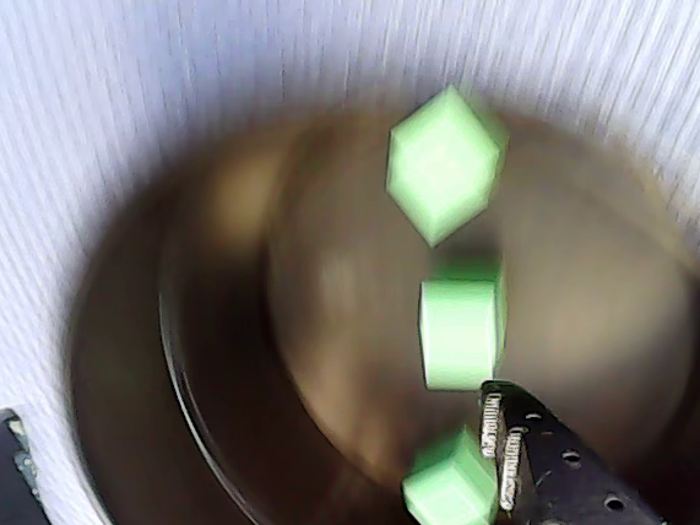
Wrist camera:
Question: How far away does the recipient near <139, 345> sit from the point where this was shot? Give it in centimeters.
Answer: Somewhere near 22.8 cm.

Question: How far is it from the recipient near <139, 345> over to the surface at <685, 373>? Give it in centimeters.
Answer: About 19.8 cm, straight-line.

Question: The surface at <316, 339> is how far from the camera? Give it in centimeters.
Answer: The depth is 27.2 cm.

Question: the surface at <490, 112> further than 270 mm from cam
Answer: No

